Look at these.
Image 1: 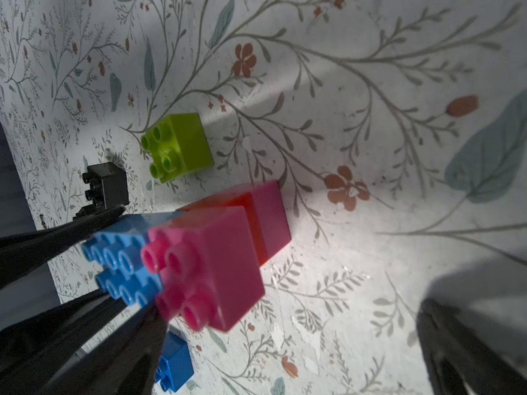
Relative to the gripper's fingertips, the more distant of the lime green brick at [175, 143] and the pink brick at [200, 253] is the lime green brick.
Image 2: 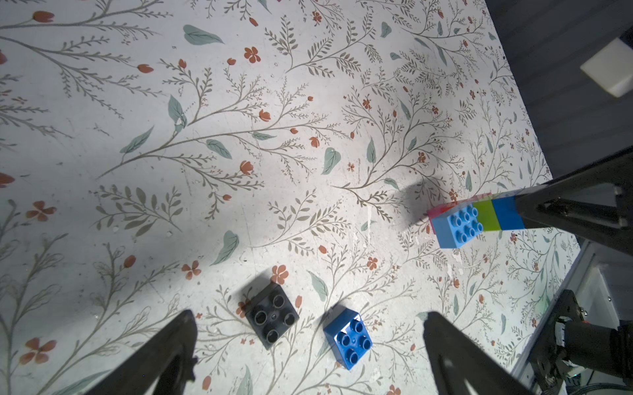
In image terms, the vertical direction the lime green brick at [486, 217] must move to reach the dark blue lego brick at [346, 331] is down.
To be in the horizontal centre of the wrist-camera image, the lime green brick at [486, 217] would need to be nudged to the left.
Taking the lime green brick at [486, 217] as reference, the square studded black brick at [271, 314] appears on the left side in the photo.
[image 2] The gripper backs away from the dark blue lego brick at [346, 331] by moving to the left.
